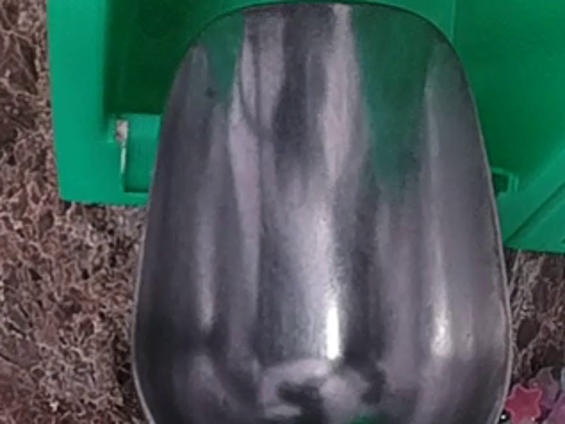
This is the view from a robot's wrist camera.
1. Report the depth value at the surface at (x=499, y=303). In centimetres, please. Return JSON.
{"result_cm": 9.0}
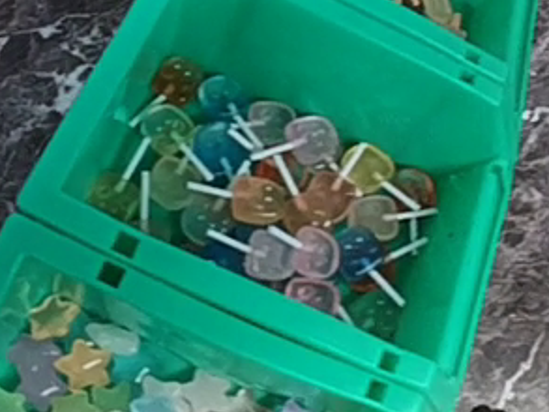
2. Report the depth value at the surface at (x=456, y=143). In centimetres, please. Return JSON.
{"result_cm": 27.1}
